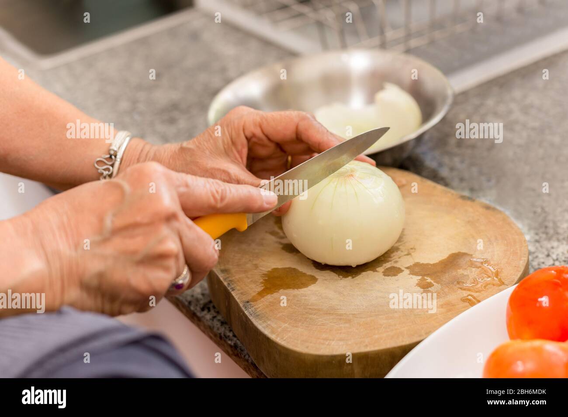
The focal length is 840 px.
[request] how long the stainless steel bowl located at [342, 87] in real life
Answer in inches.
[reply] ~8.5 in
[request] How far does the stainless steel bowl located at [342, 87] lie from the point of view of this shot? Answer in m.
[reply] ~0.798 m
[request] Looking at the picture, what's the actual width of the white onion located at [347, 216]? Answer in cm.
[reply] ~8.6 cm
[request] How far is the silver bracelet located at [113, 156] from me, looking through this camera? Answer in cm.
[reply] ~66.7 cm
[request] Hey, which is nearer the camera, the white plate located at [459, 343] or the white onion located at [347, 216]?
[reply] the white plate
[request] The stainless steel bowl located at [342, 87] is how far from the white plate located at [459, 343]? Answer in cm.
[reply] ~34.7 cm
